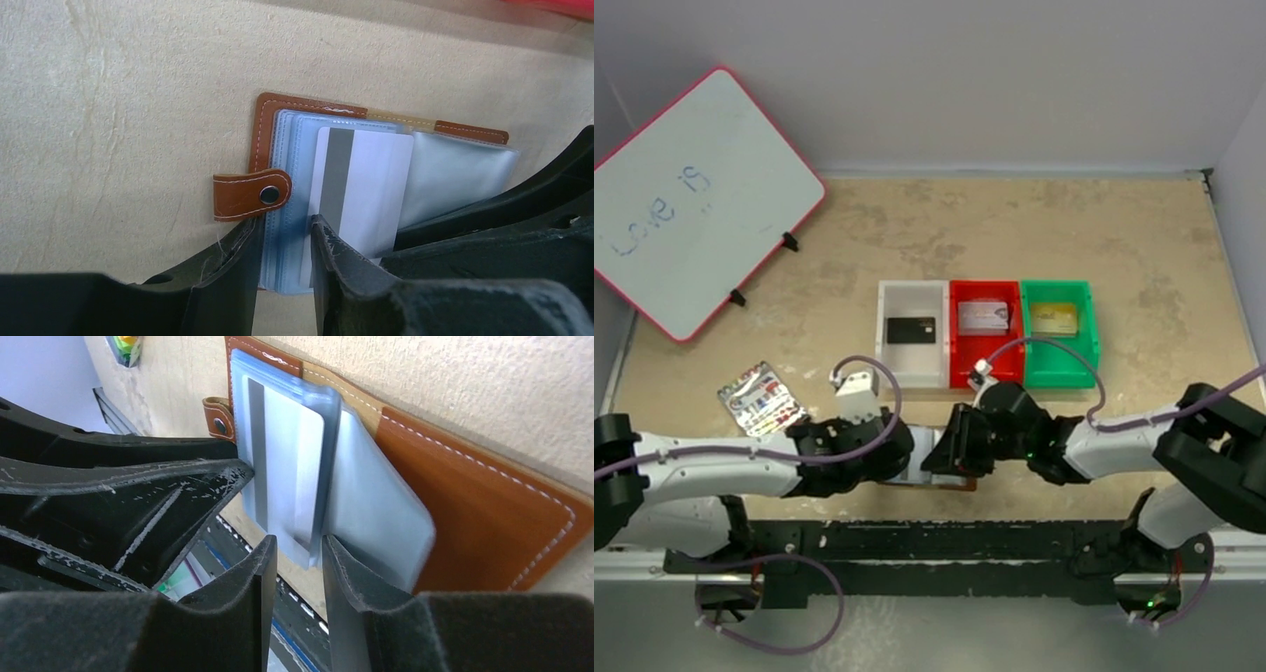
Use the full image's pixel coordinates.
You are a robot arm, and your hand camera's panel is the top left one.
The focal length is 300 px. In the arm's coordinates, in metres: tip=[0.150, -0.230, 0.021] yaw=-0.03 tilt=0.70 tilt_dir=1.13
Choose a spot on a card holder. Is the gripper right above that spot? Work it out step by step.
Card holder: at (270, 115)
Where the gripper would land: (284, 220)
Gap right in the image: about -0.006 m
Gap up in the image: about 0.052 m
Image right, in the arm's axes = (cos(yaw), sin(yaw)) = (cos(-0.03), sin(-0.03)) = (1.000, -0.030)
Image up, in the arm's axes = (-sin(yaw), cos(yaw)) = (0.030, 1.000)
Move = gap right * image right + gap up * image up = -0.006 * (1.000, -0.030) + 0.052 * (0.030, 1.000) = (-0.004, 0.052) m
Goal = tip + move = (0.150, -0.230) + (-0.004, 0.052) = (0.146, -0.178) m
Length of the move = sqrt((-0.004)^2 + 0.052^2) = 0.052 m
Lined up (within 0.02 m)? 0.052 >= 0.02, so no
